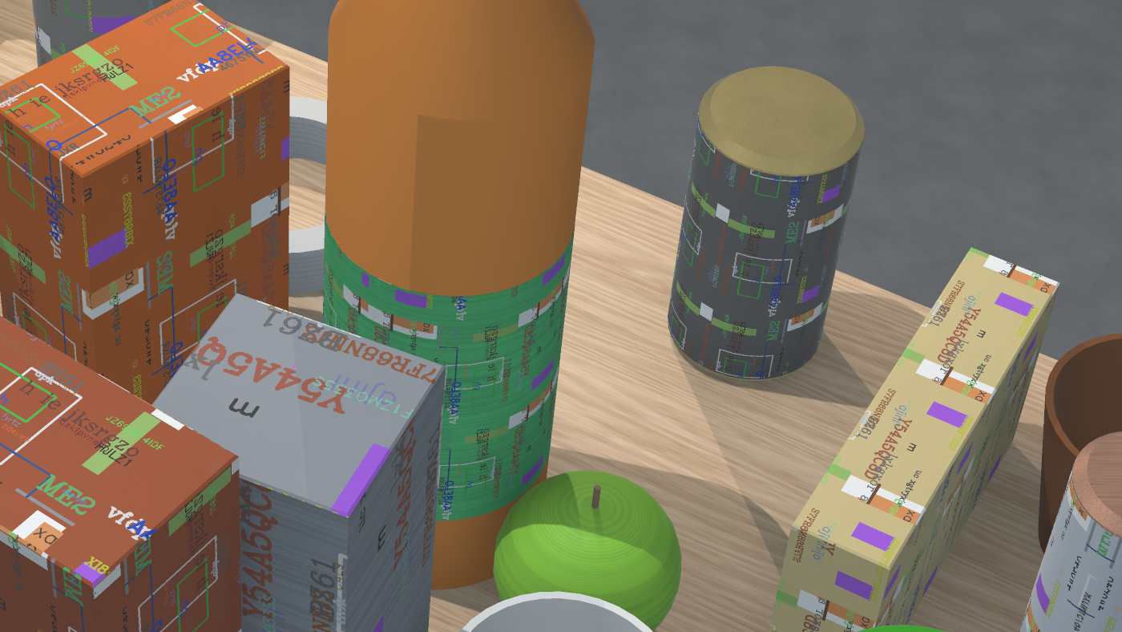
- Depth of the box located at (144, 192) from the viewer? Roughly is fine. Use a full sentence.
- In this image, the depth of the box located at (144, 192) is roughly 90 centimeters.
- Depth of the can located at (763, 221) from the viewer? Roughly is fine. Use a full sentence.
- In this image, the depth of the can located at (763, 221) is roughly 98 centimeters.
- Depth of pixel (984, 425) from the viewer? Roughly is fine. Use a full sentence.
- In this image, the depth of pixel (984, 425) is roughly 93 centimeters.
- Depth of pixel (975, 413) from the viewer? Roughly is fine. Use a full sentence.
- In this image, the depth of pixel (975, 413) is roughly 91 centimeters.
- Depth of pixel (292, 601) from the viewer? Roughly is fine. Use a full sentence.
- In this image, the depth of pixel (292, 601) is roughly 75 centimeters.
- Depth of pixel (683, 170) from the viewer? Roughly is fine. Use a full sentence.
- In this image, the depth of pixel (683, 170) is roughly 243 centimeters.
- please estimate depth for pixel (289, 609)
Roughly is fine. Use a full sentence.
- The depth of pixel (289, 609) is 75 centimeters.
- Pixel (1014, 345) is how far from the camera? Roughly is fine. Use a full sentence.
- In camera coordinates, pixel (1014, 345) has a depth of 94 centimeters.
